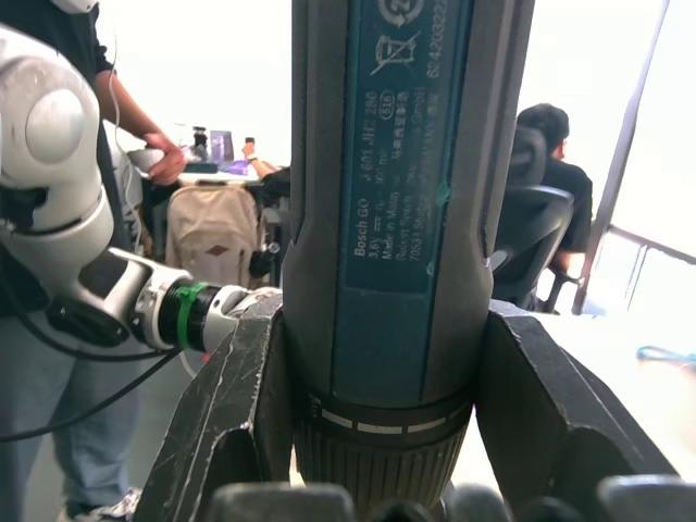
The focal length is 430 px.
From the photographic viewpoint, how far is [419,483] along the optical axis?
0.275 ft

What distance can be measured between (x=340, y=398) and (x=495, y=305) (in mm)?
34

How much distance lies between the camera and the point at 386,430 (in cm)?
7.6

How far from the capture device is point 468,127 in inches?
2.41

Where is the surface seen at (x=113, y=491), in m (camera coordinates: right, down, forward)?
(-0.540, 0.533, 0.970)

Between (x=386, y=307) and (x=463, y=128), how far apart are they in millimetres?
29

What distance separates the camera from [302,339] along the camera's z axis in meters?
0.074

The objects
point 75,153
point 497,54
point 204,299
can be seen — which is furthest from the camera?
point 204,299

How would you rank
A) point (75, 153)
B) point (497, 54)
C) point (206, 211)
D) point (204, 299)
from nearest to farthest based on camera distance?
1. point (497, 54)
2. point (75, 153)
3. point (204, 299)
4. point (206, 211)

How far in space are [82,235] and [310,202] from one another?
304 millimetres

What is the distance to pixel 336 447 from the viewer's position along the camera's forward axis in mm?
80

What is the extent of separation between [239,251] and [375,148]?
120.4cm

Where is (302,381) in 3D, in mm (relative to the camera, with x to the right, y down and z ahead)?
(-9, 22, 78)

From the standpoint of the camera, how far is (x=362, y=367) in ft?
0.237

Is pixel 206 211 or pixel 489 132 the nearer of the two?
pixel 489 132

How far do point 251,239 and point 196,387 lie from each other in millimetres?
1209

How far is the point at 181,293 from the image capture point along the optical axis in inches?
13.90

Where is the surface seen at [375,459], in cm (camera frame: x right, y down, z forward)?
(0.5, 3.7, 7.9)

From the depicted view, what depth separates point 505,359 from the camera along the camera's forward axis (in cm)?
7.2

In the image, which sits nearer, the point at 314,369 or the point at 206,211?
the point at 314,369

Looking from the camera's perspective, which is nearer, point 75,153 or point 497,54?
point 497,54

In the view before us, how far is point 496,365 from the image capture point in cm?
7.5
